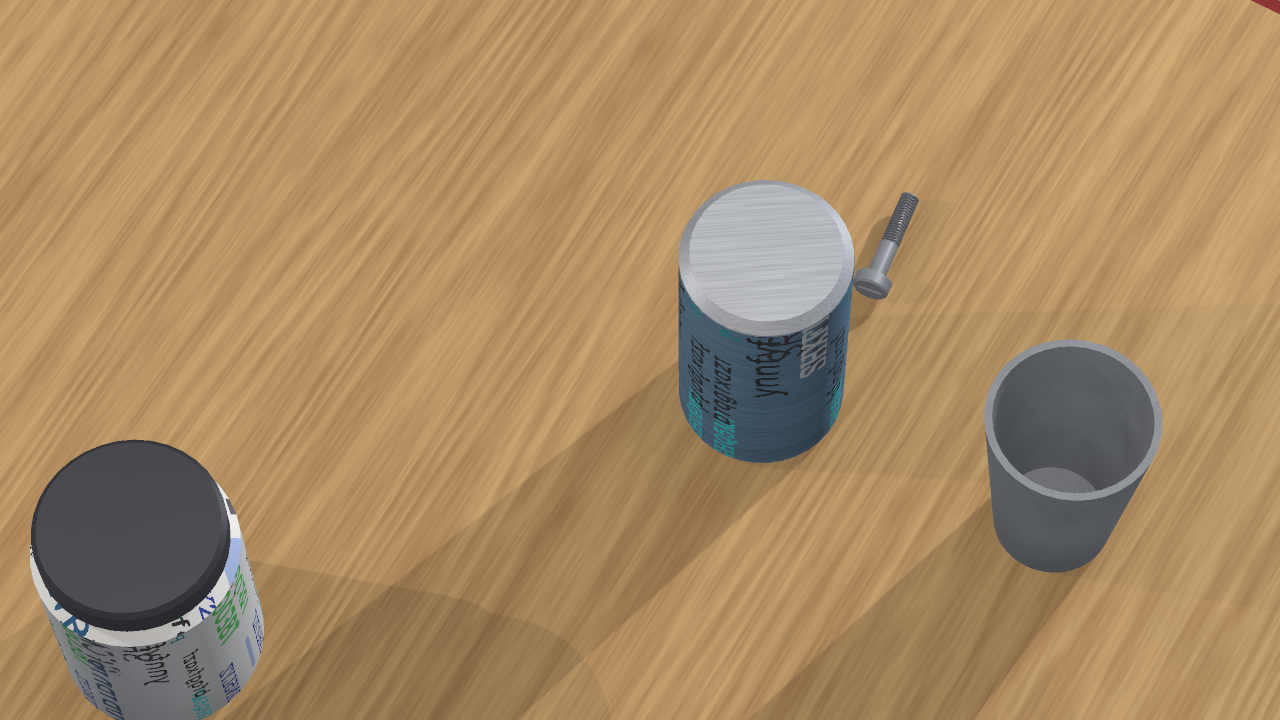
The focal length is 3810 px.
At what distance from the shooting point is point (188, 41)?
160.8 cm

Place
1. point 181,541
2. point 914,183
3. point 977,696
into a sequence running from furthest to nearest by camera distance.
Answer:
point 914,183 → point 977,696 → point 181,541

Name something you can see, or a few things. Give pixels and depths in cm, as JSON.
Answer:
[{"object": "can", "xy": [763, 319], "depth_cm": 141.1}, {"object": "bolt", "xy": [886, 251], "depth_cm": 154.8}]

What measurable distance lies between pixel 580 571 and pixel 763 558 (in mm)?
72

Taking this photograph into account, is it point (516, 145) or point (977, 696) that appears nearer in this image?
point (977, 696)

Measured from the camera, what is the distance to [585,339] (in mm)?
1544

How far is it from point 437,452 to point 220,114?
0.182 metres

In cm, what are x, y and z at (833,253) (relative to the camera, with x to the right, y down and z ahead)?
(7.2, -4.0, 142.3)

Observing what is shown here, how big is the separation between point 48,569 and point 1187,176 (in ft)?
1.656

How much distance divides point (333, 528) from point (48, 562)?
6.17 inches

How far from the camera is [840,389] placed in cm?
150.3

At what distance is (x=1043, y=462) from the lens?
1.509 meters

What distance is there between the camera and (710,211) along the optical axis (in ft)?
4.696

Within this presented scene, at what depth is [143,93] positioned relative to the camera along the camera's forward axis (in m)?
1.597

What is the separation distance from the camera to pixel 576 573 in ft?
4.919

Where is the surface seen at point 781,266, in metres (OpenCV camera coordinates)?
(0.053, -0.035, 1.421)

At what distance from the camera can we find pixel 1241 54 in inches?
62.98

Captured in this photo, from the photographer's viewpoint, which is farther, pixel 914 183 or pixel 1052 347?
pixel 914 183
